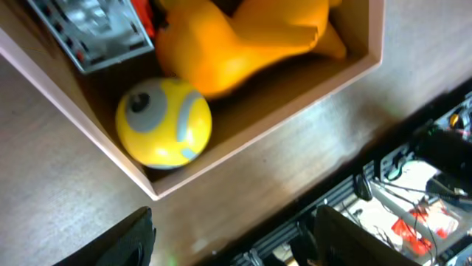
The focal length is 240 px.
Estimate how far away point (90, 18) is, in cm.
11.4
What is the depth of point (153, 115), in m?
0.129
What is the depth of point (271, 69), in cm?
21.2
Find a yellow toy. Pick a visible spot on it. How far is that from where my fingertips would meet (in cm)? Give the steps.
Where the fingertips would meet: at (234, 218), depth ~ 9.5 cm
Yellow toy: at (163, 113), depth ~ 12.9 cm
Ahead = object depth - fingertip depth = 12.9 - 9.5 = 3.4 cm
Right of the fingertips ~ -3.9 cm
Down from the fingertips ~ -4.5 cm
Straight-line distance = sqrt(ahead**2 + right**2 + down**2) = sqrt(3.4**2 + (-3.9)**2 + (-4.5)**2) = 6.9 cm
